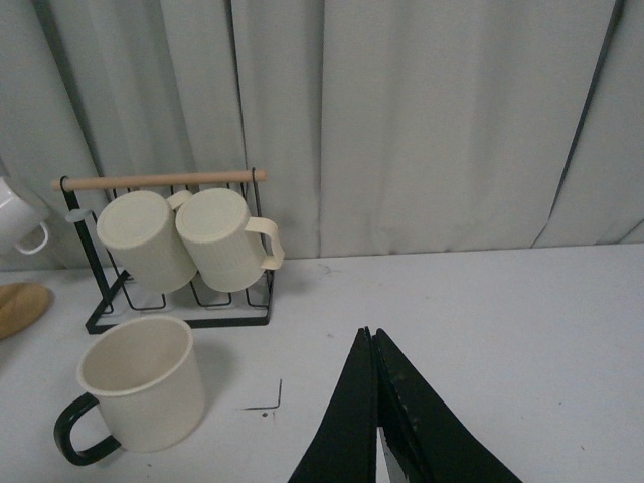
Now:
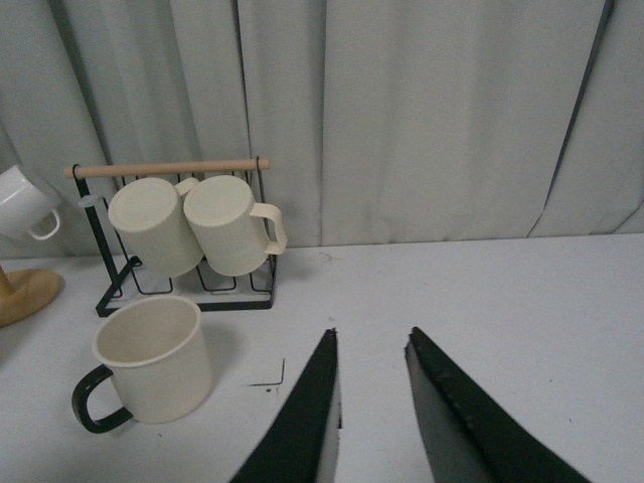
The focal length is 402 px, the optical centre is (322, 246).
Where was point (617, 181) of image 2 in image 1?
[624, 190]
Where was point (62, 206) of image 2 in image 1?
[51, 219]
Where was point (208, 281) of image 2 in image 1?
[203, 296]
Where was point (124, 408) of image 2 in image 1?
[111, 436]
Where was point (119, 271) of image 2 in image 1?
[110, 285]
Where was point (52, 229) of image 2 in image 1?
[41, 243]
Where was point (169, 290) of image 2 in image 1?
[162, 305]
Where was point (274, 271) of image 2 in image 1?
[271, 284]
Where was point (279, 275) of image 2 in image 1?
[276, 288]
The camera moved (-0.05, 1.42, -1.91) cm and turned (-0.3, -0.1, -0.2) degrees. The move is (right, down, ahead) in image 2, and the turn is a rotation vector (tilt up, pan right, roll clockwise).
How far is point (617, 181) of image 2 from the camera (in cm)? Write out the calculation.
Match in image 1: (624, 190)
Lens distortion: small
Without the rotation = (624, 190) rotated by (0.3, 0.1, 0.2) degrees = (626, 189)
Parallax in x = 626 - 617 = 9 px, too small to triangulate
Depth ~ 57.9 cm
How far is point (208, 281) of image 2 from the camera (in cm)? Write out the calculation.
Match in image 1: (203, 296)
Lens distortion: small
Without the rotation = (203, 296) rotated by (0.3, 0.1, 0.2) degrees = (204, 293)
Parallax in y = 293 - 281 = 12 px
Pixels from centre = 293 - 246 = 47 px
Depth = (focal length * move down - pixels from centre * move ahead) / parallax = (402 * 1.42 - 47 * (-1.91)) / 12 = (570.84 - (-89.77)) / 12 = 660.61 / 12 = 55.1 cm
